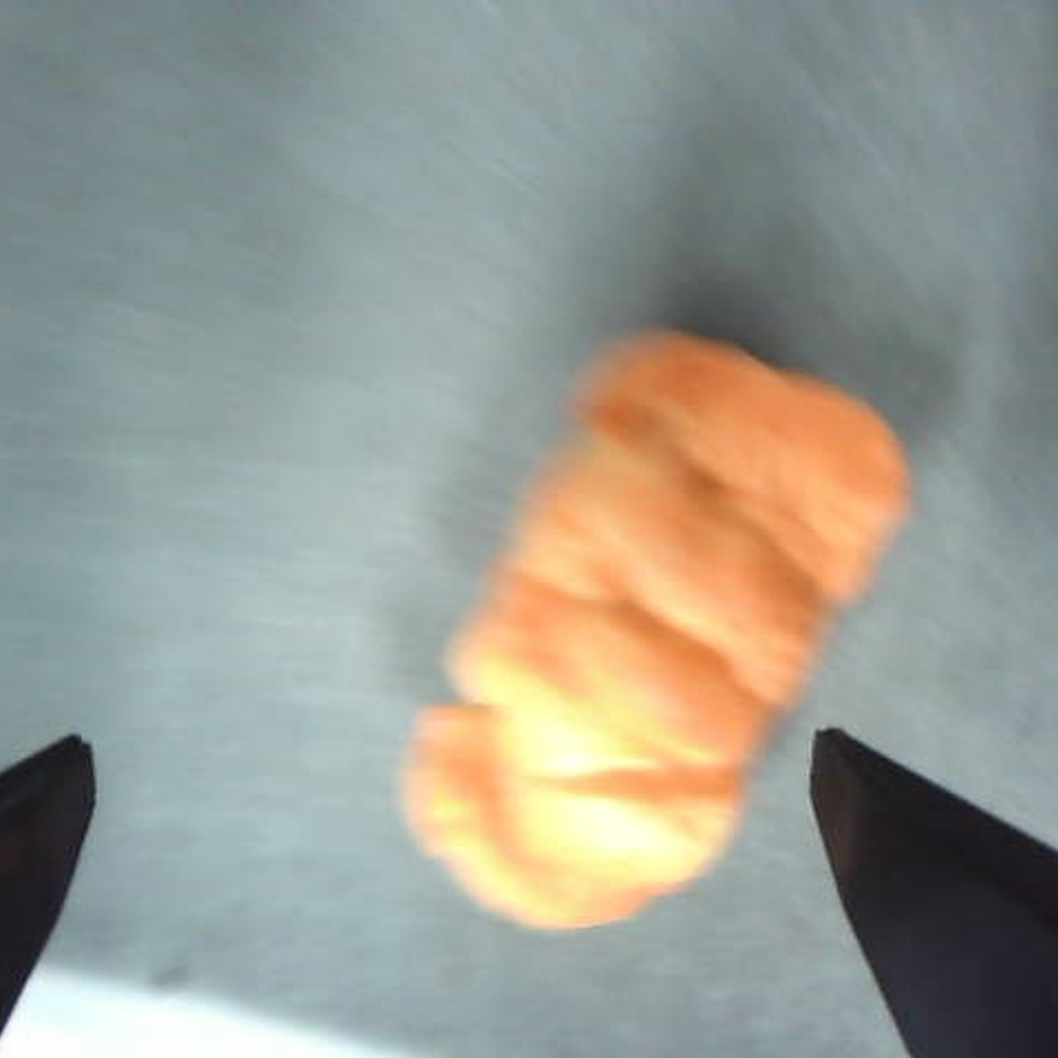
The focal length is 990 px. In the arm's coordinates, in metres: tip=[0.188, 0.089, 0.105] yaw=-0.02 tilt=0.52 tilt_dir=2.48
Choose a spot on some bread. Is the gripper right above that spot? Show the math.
Bread: at (644, 629)
Spot straight below the gripper: (575, 686)
Gap right in the image ≈ 0.011 m
Gap up in the image ≈ 0.010 m
Image right, in the arm's axes = (cos(yaw), sin(yaw)) = (cos(-0.02), sin(-0.02)) = (1.000, -0.020)
Image up, in the arm's axes = (-sin(yaw), cos(yaw)) = (0.020, 1.000)
Move = gap right × image right + gap up × image up = 0.011 × (1.000, -0.020) + 0.010 × (0.020, 1.000) = (0.011, 0.010) m
New position = tip + move = (0.188, 0.089) + (0.011, 0.010) = (0.199, 0.099) m
Distance to move = √(0.011² + 0.010²) = 0.015 m
Lined up (within 0.02 m)? 0.015 < 0.02, so yes
